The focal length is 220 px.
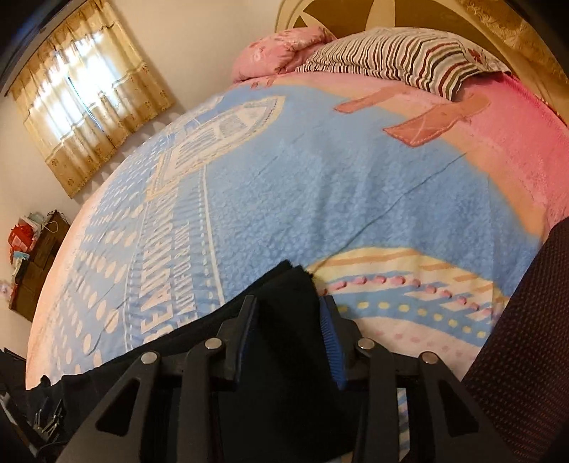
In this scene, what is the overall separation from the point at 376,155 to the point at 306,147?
8.5 cm

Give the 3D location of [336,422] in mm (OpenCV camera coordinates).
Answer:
(26, 93, 85)

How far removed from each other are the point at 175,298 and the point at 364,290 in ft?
0.506

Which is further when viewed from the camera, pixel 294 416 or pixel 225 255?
pixel 225 255

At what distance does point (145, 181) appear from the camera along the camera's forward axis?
42.9cm

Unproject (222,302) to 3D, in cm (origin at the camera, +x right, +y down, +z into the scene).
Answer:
(-4.8, 4.3, 15.5)

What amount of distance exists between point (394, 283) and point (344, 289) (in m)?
0.034

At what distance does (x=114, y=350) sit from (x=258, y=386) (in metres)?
0.182

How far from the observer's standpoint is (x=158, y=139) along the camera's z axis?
0.795 m

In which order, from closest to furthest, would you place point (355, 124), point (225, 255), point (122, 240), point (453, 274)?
point (453, 274) < point (225, 255) < point (355, 124) < point (122, 240)

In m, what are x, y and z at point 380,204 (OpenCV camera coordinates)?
(0.073, -0.031, 0.156)

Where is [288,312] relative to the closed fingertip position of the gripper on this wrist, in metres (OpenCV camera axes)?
(0.000, 0.004, -0.002)

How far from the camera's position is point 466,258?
116 millimetres

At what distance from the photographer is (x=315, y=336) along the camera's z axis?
0.383 ft

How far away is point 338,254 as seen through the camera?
0.147 metres

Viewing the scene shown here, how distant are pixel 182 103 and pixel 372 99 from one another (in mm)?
2144

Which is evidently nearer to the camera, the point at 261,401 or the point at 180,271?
the point at 261,401

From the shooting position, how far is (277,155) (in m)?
0.250

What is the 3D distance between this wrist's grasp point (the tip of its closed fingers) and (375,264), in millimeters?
62

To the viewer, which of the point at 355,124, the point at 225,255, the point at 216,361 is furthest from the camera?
the point at 355,124

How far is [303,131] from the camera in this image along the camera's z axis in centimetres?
26.5

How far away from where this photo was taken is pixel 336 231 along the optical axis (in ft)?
0.513

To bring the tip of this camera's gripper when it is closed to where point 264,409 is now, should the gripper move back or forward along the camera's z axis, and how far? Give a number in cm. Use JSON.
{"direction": "back", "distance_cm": 3.3}

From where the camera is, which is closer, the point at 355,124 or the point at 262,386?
the point at 262,386

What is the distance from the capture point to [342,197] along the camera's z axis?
6.77 inches

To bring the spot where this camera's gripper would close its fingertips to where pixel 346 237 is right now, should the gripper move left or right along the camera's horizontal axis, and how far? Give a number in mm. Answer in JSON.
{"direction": "right", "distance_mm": 42}

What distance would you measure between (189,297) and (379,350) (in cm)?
15.2
